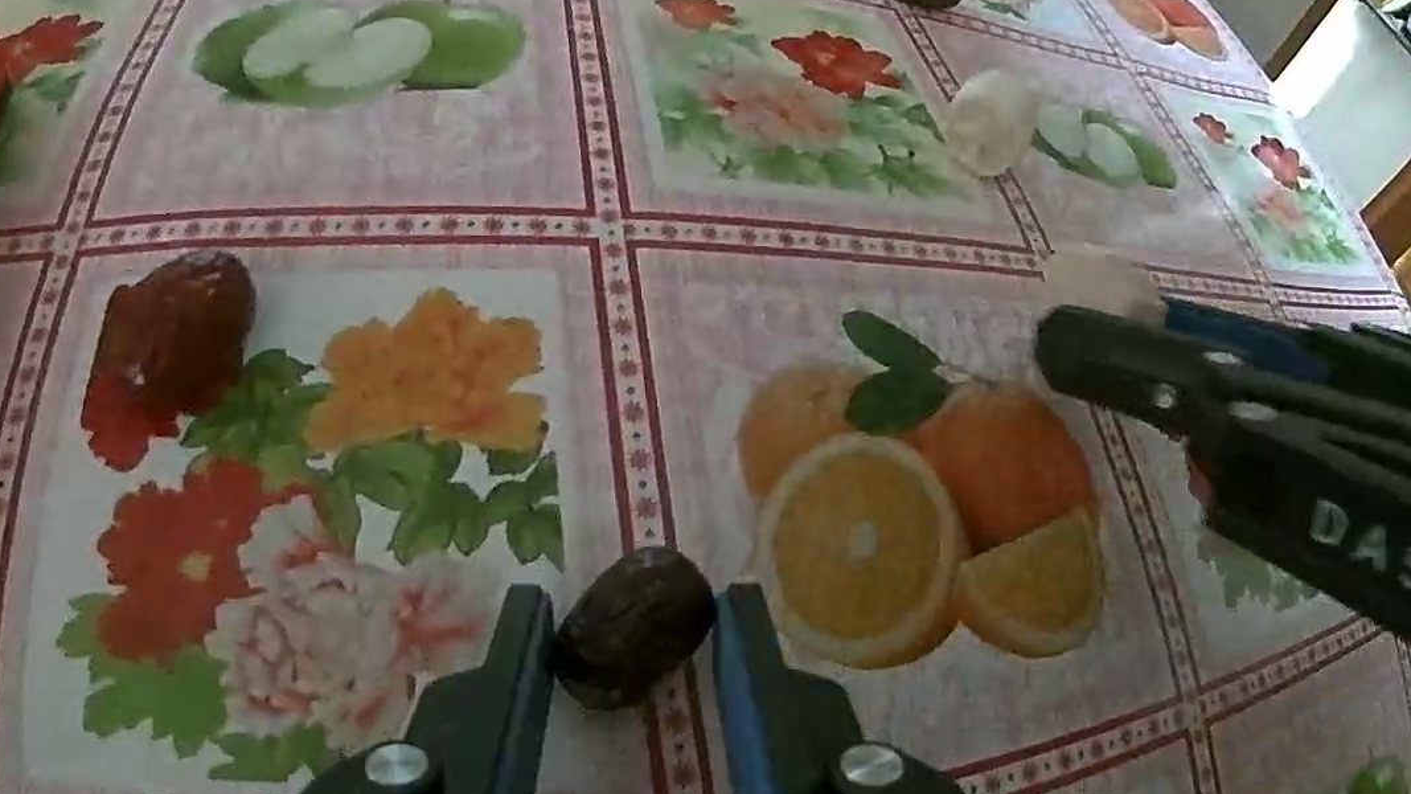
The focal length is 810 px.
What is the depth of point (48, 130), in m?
0.158
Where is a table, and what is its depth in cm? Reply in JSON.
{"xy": [589, 204], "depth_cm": 17.5}
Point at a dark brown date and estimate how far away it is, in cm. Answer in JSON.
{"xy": [635, 627], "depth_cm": 11.4}
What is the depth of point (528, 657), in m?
0.102
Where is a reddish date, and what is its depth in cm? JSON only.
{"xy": [172, 330], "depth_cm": 12.4}
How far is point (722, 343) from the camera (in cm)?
16.4
